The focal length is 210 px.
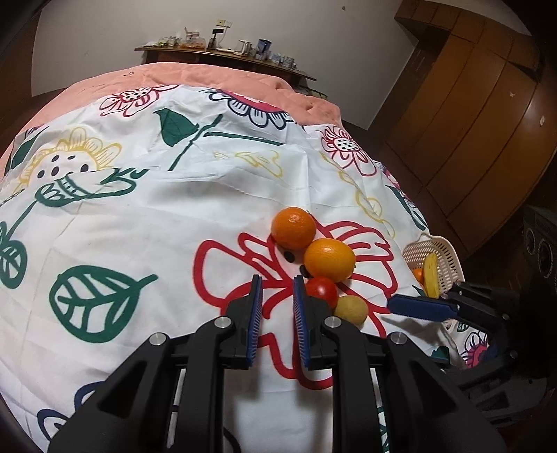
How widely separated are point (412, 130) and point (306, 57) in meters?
1.598

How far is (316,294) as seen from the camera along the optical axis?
150 millimetres

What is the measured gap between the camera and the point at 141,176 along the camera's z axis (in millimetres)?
162

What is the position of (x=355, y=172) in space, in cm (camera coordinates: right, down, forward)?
(19.0, -13.4, 47.7)

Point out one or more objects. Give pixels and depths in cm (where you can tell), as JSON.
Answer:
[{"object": "larger yellow-orange citrus", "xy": [329, 260], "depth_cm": 16.7}, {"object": "cluttered shelf", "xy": [223, 52], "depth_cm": 166.4}, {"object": "small yellow-green fruit", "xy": [352, 308], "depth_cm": 15.0}, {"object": "red tomato", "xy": [322, 289], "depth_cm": 15.3}, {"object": "woven plastic basket", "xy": [441, 256], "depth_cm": 33.6}, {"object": "wooden wardrobe", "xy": [469, 122]}]

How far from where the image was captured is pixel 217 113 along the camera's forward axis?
335 millimetres

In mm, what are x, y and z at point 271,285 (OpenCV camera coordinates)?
(-4, 42, 156)

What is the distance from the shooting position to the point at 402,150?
189.4cm

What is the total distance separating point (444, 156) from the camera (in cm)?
141.5

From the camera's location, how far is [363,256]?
8.03 inches

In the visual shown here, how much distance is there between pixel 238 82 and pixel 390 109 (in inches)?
118.91

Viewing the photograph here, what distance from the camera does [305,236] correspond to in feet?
0.591

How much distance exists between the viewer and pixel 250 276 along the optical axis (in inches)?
5.87

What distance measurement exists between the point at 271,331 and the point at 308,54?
301.6 cm

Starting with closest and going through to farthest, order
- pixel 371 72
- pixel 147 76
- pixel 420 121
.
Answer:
pixel 147 76
pixel 420 121
pixel 371 72

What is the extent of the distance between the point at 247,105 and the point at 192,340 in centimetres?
42.0

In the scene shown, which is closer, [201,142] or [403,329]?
[403,329]

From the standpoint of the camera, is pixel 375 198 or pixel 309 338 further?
pixel 375 198
